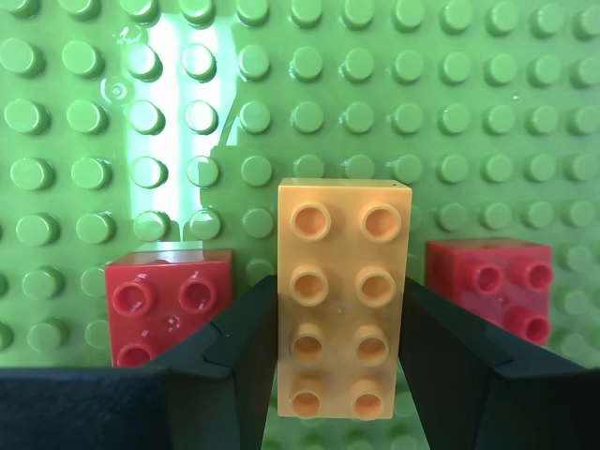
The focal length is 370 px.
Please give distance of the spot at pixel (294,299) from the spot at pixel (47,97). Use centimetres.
9.2 centimetres or so.

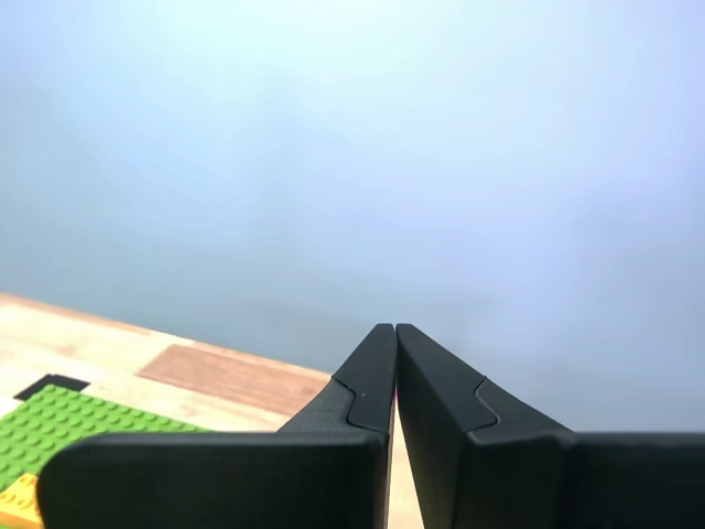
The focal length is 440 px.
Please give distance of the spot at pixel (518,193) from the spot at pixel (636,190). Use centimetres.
22.8 centimetres or so.

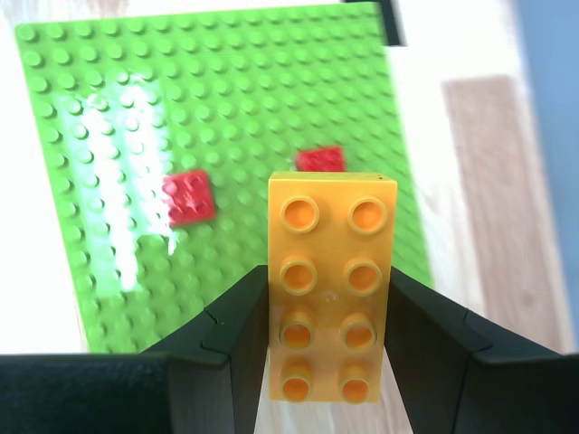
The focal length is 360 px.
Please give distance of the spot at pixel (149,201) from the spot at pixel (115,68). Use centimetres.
9.1 centimetres or so.

